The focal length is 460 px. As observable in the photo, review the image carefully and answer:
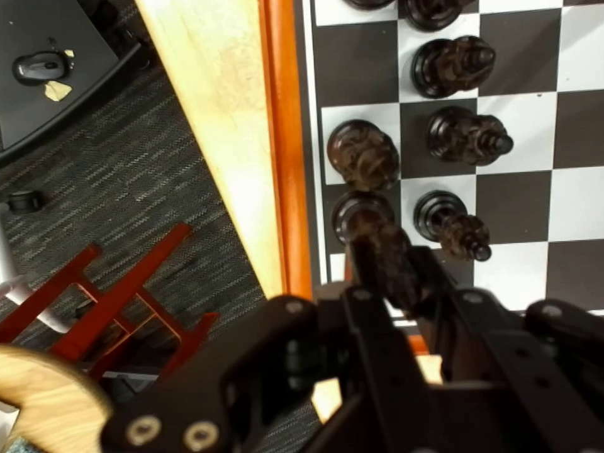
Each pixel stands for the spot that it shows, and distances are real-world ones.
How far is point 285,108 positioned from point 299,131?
14 millimetres

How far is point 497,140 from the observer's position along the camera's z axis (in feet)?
0.564

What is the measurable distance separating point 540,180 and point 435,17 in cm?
10.1

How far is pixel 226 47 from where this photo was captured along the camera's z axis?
0.820 ft

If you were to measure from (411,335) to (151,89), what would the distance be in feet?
3.755

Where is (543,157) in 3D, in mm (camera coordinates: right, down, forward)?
(126, -36, 239)

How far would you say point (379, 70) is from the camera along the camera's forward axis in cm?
23.2

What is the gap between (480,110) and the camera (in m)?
0.235

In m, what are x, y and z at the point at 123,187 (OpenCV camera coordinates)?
(-0.502, -0.109, 1.308)

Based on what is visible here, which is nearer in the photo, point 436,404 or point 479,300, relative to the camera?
point 436,404

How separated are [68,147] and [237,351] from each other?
1360mm

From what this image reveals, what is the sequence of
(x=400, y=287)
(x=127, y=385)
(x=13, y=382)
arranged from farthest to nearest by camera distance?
(x=127, y=385) → (x=13, y=382) → (x=400, y=287)

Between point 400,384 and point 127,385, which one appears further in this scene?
point 127,385

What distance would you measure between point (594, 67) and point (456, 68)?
0.321 feet

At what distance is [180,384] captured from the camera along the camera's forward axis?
92 mm

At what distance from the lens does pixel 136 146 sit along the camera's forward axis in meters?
1.274

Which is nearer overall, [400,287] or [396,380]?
[396,380]

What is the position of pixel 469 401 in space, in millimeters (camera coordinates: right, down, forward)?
(33, 34, 90)

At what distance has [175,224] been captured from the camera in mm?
1333

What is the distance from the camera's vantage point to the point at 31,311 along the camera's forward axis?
0.982 meters

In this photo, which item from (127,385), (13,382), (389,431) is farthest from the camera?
(127,385)

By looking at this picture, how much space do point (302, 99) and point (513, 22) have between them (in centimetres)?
10.9

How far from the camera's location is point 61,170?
4.270 ft
